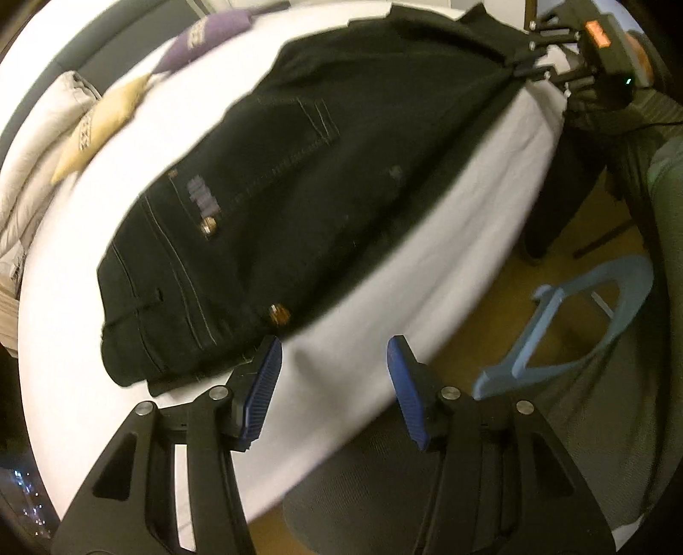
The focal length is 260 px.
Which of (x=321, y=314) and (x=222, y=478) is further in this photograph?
(x=321, y=314)

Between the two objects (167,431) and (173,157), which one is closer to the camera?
(167,431)

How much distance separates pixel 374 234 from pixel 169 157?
1.347 feet

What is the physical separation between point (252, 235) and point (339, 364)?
0.281 feet

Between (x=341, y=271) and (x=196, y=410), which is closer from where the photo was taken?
(x=196, y=410)

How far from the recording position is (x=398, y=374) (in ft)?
0.32

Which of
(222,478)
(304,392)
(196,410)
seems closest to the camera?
(222,478)

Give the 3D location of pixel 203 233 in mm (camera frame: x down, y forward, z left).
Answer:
(-29, 147, 79)

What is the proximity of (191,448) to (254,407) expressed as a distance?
0.03 metres

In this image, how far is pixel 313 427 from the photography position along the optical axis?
12.4cm

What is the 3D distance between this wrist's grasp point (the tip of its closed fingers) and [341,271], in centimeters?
4.1

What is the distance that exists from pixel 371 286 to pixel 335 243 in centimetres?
2.9

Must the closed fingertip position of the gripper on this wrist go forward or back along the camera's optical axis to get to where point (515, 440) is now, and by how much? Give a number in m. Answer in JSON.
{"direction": "back", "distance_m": 0.080}

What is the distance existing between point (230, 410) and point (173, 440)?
23 millimetres

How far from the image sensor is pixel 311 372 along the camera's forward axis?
0.13 m

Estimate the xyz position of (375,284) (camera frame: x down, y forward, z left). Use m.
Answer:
(0.002, 0.136, -0.022)

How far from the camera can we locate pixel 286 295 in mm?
137

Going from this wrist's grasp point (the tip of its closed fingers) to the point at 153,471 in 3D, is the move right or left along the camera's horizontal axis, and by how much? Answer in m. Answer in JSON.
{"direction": "left", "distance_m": 0.046}

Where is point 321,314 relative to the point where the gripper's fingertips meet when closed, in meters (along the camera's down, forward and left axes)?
(-0.017, 0.007, 0.006)

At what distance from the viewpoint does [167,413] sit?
6.6cm

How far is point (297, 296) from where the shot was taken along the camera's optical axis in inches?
5.43

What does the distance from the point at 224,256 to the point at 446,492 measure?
14.7 cm

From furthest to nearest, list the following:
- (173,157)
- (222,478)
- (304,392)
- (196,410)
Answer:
1. (173,157)
2. (304,392)
3. (196,410)
4. (222,478)

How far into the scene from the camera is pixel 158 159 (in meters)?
0.37

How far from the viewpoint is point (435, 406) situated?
7.2 cm

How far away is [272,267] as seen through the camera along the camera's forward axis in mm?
141

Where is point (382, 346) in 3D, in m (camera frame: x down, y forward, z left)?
(0.033, 0.129, -0.024)
